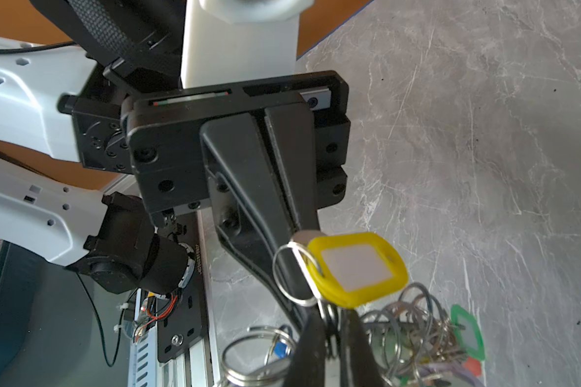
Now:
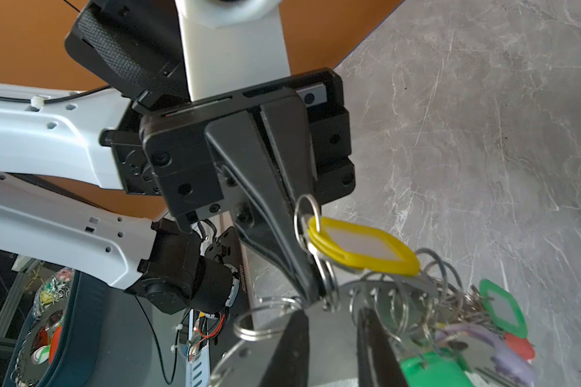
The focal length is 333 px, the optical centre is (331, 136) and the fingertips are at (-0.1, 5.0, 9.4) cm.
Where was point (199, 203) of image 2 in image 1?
[180, 201]
